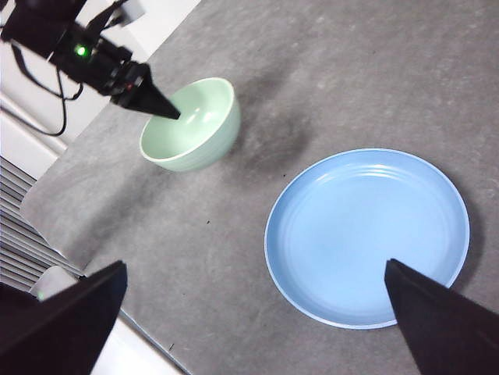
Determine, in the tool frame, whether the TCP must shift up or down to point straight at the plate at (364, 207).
down
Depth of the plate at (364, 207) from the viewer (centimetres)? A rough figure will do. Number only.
39
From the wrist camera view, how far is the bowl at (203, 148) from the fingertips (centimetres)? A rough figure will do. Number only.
30
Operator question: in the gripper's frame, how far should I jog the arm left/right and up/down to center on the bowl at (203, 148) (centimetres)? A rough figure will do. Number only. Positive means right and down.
-6, 3
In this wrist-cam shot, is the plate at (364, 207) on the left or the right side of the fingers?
right
